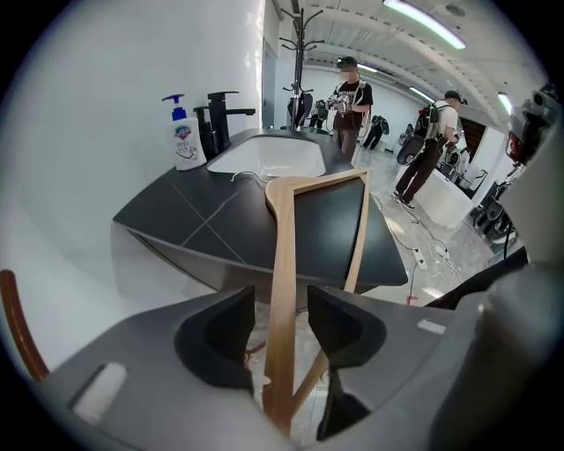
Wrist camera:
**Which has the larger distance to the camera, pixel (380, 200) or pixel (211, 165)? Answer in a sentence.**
Pixel (380, 200) sits farther back.

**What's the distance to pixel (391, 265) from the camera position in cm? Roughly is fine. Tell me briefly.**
13 centimetres.

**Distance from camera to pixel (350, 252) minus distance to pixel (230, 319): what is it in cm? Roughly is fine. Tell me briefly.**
By about 8 centimetres.

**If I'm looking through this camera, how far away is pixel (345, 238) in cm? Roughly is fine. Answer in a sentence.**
The depth is 15 centimetres.

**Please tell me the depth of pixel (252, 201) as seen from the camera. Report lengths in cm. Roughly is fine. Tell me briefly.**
Somewhere near 19 centimetres.

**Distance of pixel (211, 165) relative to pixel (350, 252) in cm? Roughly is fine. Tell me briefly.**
About 34 centimetres apart.

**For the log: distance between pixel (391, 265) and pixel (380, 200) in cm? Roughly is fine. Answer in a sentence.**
The distance is about 201 centimetres.

